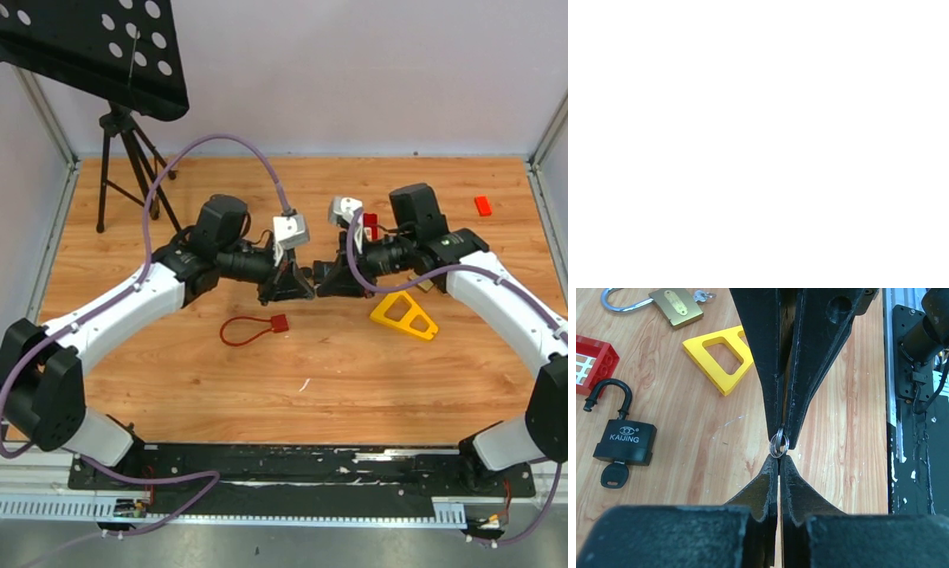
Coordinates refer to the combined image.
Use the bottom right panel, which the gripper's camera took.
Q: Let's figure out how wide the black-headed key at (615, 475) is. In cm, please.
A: 2.8 cm.
